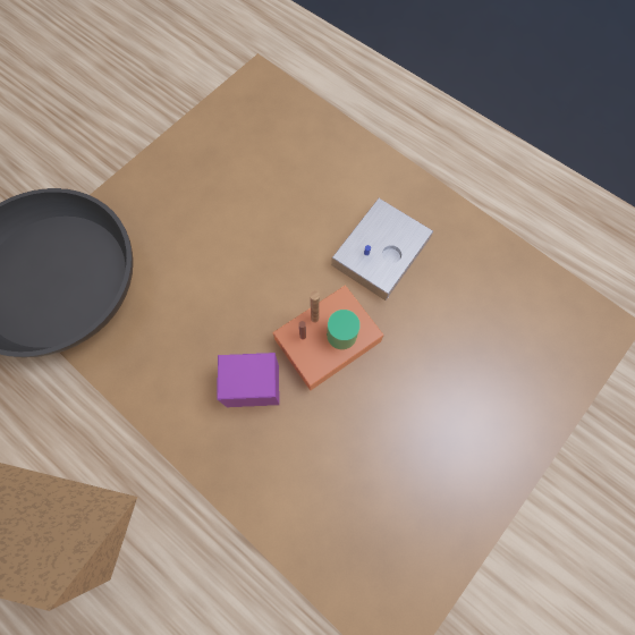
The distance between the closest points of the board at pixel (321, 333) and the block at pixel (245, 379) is 0.8 centimetres.
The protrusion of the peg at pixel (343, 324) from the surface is 2.4 centimetres.
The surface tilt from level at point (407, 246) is 1 deg.
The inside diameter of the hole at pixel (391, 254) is 1.5 centimetres.
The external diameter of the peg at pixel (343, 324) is 2.1 centimetres.
